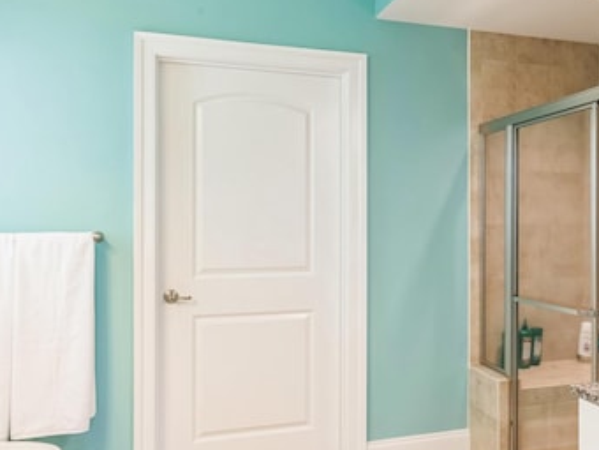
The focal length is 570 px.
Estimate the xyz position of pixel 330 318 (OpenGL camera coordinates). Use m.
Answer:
(0.16, -0.46, -2.81)

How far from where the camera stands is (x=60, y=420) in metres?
2.39

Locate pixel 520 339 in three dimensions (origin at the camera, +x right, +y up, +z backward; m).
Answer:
(1.05, -0.54, -2.62)

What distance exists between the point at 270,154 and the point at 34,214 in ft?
3.32

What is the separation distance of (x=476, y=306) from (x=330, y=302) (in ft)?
2.53

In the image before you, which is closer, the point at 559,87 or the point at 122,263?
the point at 122,263

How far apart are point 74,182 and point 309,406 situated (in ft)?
4.80

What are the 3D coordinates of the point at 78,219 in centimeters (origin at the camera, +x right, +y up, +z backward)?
(-90, 2, -249)

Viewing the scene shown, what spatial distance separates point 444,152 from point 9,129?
1941 millimetres

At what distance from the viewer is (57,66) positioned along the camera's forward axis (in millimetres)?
2477

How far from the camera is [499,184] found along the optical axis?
2.83 m

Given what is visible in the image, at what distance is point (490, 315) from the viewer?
2.85 meters

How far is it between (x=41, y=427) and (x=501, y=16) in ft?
8.84

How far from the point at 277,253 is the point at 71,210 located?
89 centimetres

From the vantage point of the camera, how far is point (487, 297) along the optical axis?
113 inches

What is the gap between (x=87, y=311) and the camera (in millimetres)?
2422

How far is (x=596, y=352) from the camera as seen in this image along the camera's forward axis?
2.21 meters

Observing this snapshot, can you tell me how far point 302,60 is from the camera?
2685 mm

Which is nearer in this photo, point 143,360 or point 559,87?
point 143,360

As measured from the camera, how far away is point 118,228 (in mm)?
2523
